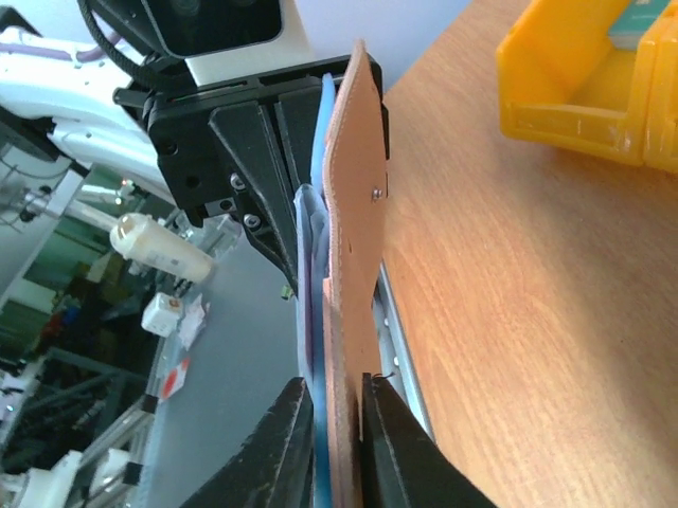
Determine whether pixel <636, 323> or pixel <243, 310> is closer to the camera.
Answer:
Pixel <636, 323>.
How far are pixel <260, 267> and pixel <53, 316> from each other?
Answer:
Roughly 472.4 cm.
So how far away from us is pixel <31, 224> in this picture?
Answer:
Roughly 81.9 cm.
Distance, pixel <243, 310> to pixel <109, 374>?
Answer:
Roughly 338.4 cm.
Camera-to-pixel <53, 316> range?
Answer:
Roughly 434.9 cm.
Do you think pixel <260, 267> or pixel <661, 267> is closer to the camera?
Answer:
Pixel <661, 267>.
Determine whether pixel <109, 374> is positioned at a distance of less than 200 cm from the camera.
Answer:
No.
